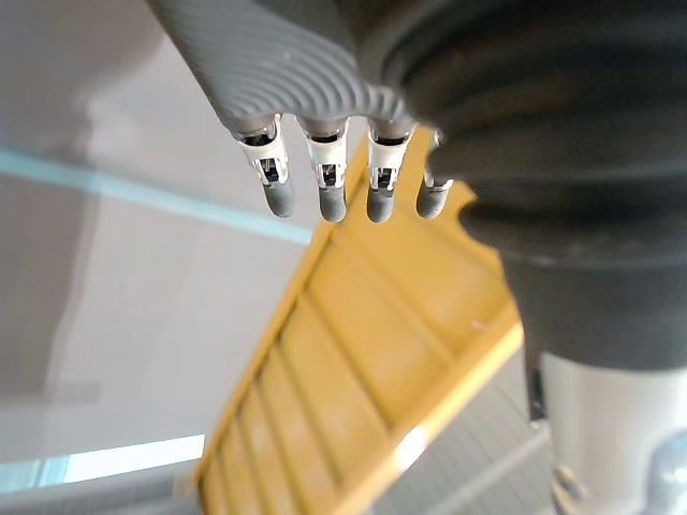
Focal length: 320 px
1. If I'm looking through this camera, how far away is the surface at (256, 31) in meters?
0.071 metres
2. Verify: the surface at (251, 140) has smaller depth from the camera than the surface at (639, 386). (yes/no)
no
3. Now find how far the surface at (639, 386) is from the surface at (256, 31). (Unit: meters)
0.100 metres
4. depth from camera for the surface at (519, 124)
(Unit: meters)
0.051 metres
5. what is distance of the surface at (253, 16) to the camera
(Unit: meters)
0.068 metres
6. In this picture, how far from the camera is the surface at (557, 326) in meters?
0.059 metres
